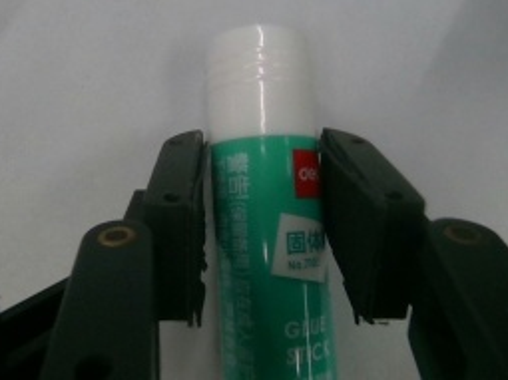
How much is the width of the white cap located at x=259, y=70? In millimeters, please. 21 mm
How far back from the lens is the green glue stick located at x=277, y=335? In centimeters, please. 7.5 cm
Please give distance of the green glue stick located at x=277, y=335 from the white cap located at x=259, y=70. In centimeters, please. 4.9 cm
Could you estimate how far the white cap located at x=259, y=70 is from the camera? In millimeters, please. 84 mm
